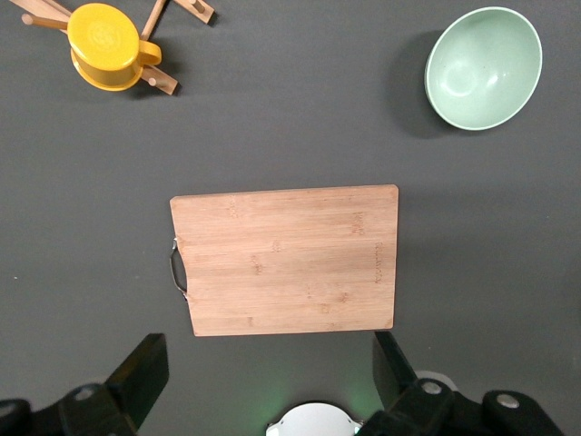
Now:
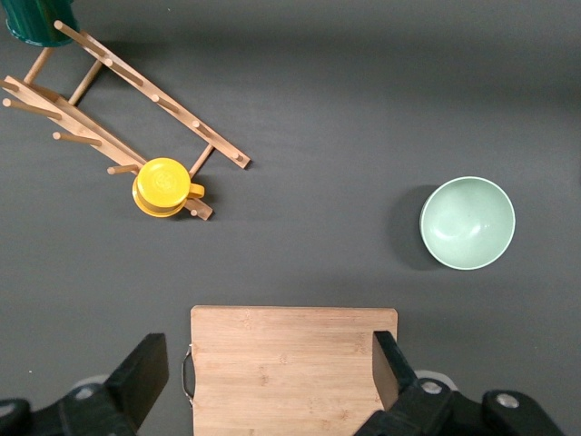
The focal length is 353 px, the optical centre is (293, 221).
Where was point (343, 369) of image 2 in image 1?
[341, 252]
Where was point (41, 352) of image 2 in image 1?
[20, 259]
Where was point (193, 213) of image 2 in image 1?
[152, 82]
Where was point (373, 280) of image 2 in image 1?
[371, 153]
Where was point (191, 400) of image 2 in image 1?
[184, 293]
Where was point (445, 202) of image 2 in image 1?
[456, 51]
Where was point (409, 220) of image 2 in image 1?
[412, 78]
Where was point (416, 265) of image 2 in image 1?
[419, 133]
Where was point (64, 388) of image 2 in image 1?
[54, 292]
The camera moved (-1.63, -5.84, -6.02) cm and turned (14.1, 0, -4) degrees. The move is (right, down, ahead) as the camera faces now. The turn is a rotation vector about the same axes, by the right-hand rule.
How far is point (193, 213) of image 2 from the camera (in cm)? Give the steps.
Match in image 1: (152, 82)
Lens distortion: small
Without the rotation = (152, 82) rotated by (-14.1, 0, 4) degrees = (168, 166)
Parallax in y = 166 - 213 = -47 px
Pixels from centre = 166 - 221 = -55 px
Depth = (focal length × move down - pixels from centre × move ahead) / parallax = (353 × (-5.84) - (-55) × (-6.02)) / (-47) = (-2061.52 - 331.1) / (-47) = -2392.62 / (-47) = 50.9 cm
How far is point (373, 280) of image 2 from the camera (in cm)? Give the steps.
Match in image 1: (371, 153)
Lens distortion: small
Without the rotation = (371, 153) rotated by (-14.1, 0, 4) degrees = (371, 246)
Parallax in y = 246 - 280 = -34 px
Pixels from centre = 246 - 221 = 25 px
Depth = (focal length × move down - pixels from centre × move ahead) / parallax = (353 × (-5.84) - 25 × (-6.02)) / (-34) = (-2061.52 - (-150.5)) / (-34) = -1911.02 / (-34) = 56.2 cm
